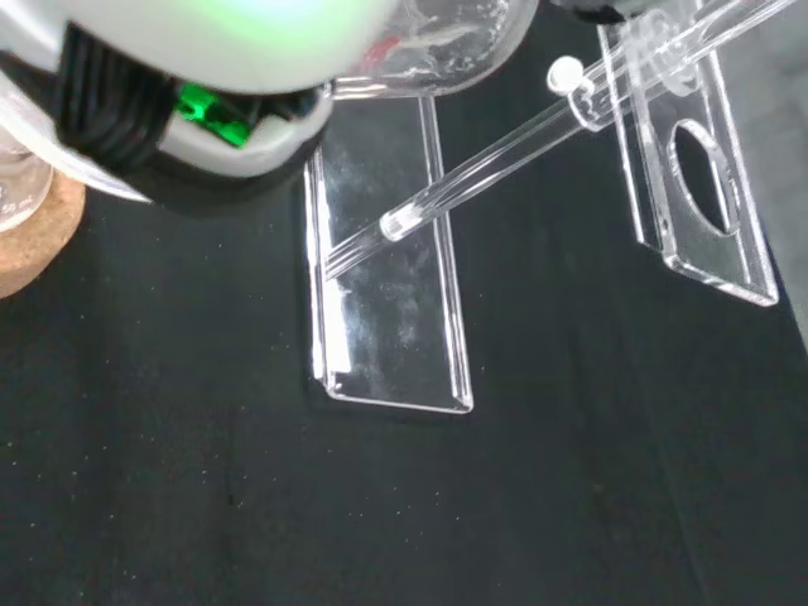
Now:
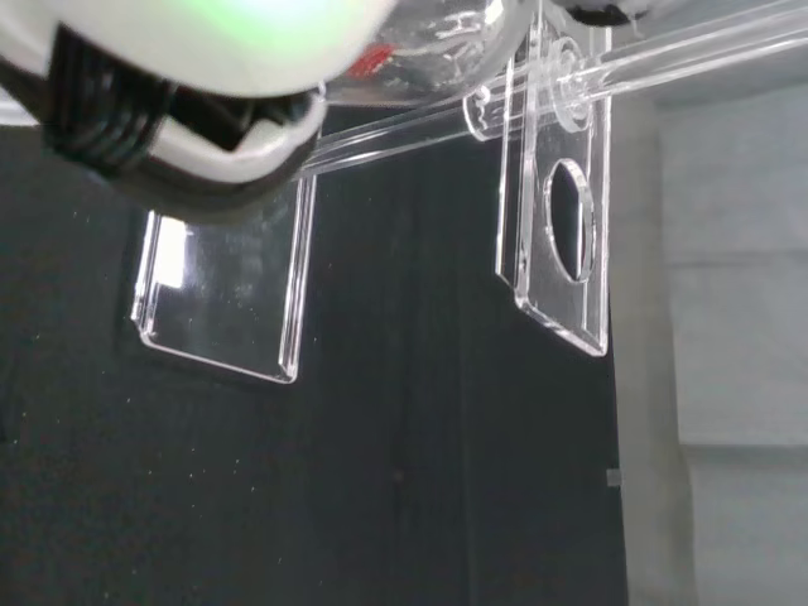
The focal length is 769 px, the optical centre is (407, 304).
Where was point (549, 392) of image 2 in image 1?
[738, 379]
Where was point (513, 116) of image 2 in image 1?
[621, 98]
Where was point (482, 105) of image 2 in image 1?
[589, 98]
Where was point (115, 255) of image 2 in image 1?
[290, 324]
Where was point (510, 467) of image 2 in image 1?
[715, 463]
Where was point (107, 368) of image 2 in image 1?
[305, 424]
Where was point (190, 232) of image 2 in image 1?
[347, 291]
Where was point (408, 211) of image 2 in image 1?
[543, 229]
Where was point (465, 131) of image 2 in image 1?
[578, 128]
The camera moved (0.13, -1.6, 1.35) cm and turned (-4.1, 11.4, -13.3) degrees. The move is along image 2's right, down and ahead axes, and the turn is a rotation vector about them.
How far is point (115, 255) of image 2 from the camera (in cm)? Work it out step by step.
In image 1: (290, 324)
Lens distortion: small
With the camera's turn undone = (290, 324) rotated by (4.1, -11.4, 13.3) degrees = (132, 221)
Disparity in y = 221 - 255 = -34 px
Pixels from centre = 221 - 304 = -83 px
Depth = (focal length * move down - pixels from centre * move ahead) / disparity = (769 * (-1.6) - (-83) * 1.35) / (-34) = (-1230.4 - (-112.05)) / (-34) = -1118.35 / (-34) = 32.9 cm
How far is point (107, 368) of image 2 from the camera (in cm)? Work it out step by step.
In image 1: (305, 424)
Lens distortion: small
With the camera's turn undone = (305, 424) rotated by (4.1, -11.4, 13.3) degrees = (126, 327)
Disparity in y = 327 - 368 = -41 px
Pixels from centre = 327 - 304 = 23 px
Depth = (focal length * move down - pixels from centre * move ahead) / disparity = (769 * (-1.6) - 23 * 1.35) / (-41) = (-1230.4 - 31.05) / (-41) = -1261.45 / (-41) = 30.8 cm
